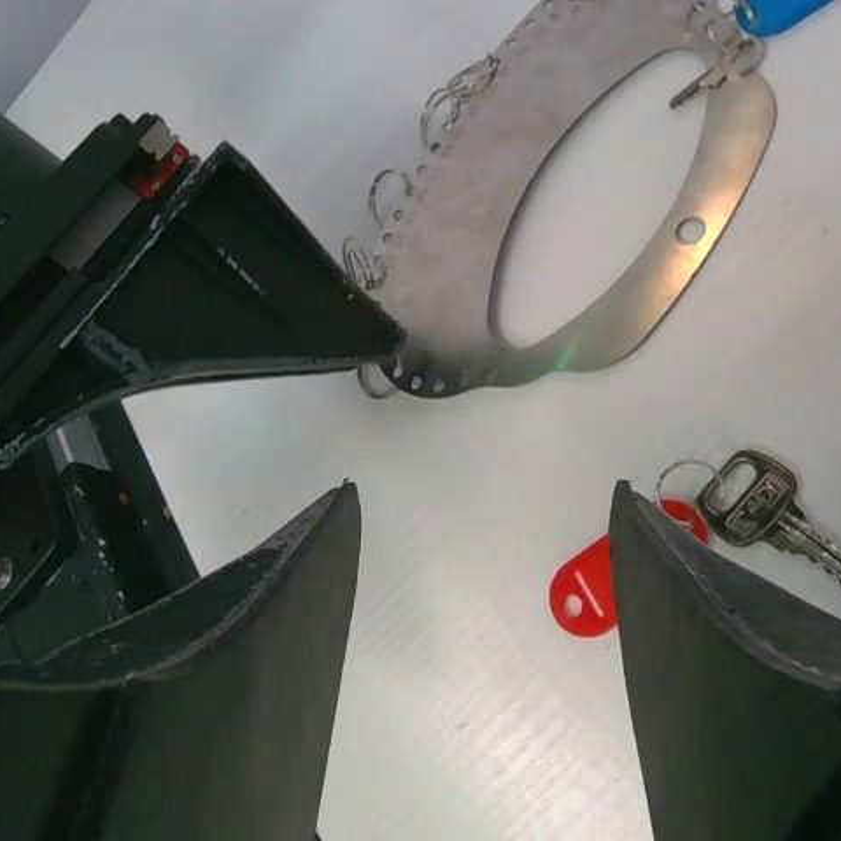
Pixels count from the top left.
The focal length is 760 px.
> Between saying the silver key at column 764, row 517 is on the photo's right and saying it is on the photo's left, which is accurate, the first or the second?
A. the first
B. the second
A
> Suppose a check flags an error unless the silver key at column 764, row 517 sits right of the gripper from the camera's view. Would the check pass?
A. yes
B. no
A
